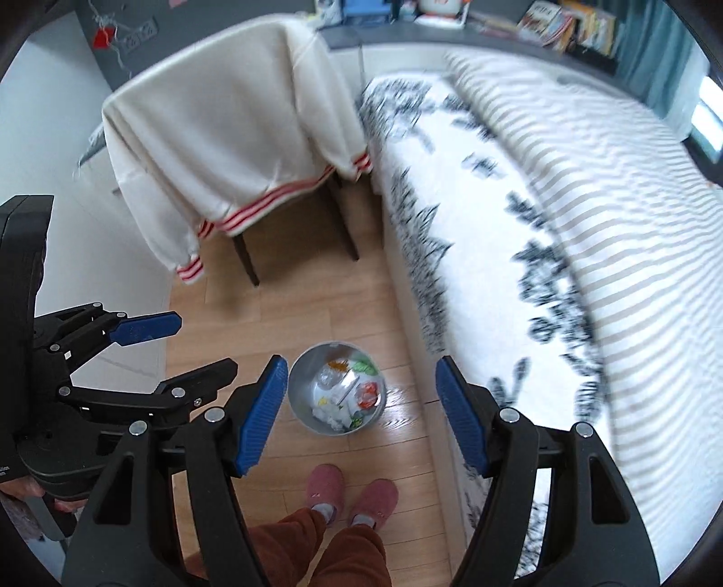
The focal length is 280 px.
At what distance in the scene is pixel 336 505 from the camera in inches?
25.94

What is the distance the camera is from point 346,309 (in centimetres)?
98.0

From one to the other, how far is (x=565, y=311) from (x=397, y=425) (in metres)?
0.68

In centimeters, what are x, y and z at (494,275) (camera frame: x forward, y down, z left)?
(29.5, -1.8, -15.4)

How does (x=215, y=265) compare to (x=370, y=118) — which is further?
(x=215, y=265)

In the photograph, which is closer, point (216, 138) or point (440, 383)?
point (440, 383)

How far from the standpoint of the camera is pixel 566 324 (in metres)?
0.26

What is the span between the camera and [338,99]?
0.38 meters

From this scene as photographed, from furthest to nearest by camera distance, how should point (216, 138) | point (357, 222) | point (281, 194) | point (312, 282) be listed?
point (357, 222) > point (312, 282) > point (281, 194) > point (216, 138)

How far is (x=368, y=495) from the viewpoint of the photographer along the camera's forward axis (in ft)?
2.23

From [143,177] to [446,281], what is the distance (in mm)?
563

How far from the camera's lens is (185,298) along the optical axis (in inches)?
41.67

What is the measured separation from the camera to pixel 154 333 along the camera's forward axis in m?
0.15

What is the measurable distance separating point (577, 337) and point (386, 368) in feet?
2.25

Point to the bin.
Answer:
(298, 393)

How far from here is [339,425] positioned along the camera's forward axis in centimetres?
76.7

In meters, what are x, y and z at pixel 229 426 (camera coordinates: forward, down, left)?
(0.072, 0.042, 0.041)

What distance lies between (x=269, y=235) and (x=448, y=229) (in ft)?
3.19
